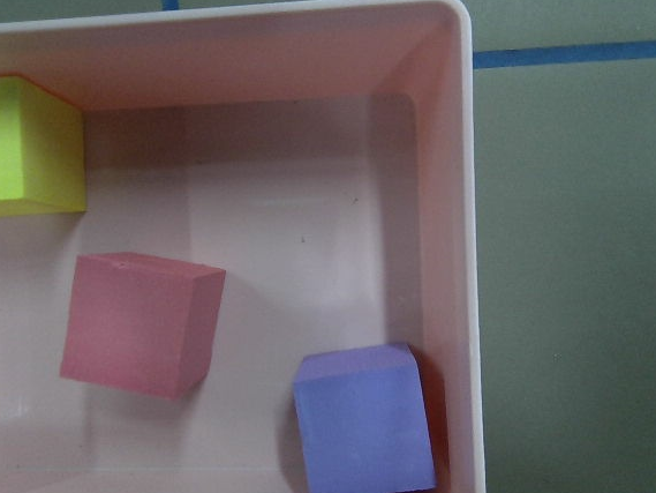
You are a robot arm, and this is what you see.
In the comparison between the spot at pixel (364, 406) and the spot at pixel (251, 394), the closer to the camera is the spot at pixel (364, 406).
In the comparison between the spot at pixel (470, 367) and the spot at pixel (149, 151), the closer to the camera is the spot at pixel (470, 367).
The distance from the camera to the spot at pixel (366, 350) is 309 mm.
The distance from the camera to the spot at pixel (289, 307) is 321 mm.
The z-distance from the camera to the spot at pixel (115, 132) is 328 mm.
